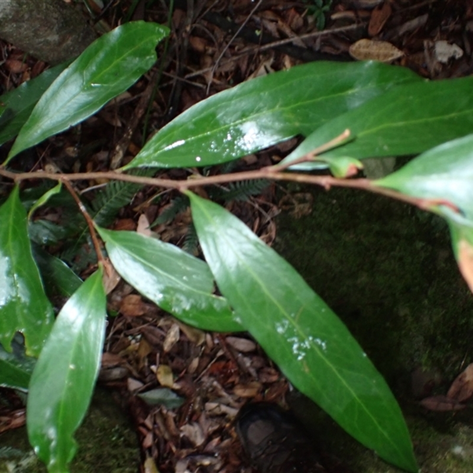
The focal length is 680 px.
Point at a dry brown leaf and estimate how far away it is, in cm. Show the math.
Pixel: (375, 51)
Opposite edges: (350, 48), (403, 53)
Span in pixels = √((403 - 350)² + (53 - 48)²) = 53 px
Actual span ≈ 6.1 cm
Distance from the camera = focal length · actual span / span in pixels = 680 · 6.1 / 53 = 78.3 cm
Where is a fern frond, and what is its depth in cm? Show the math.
Pixel: (241, 190)
Opposite edges: (211, 197), (269, 183)
Span in pixels = √((269 - 211)² + (197 - 183)²) = 60 px
Actual span ≈ 6.4 cm
Distance from the camera = focal length · actual span / span in pixels = 680 · 6.4 / 60 = 72.5 cm
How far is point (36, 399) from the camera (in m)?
0.507
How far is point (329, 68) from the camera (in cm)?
49.3
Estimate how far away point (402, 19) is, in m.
0.775
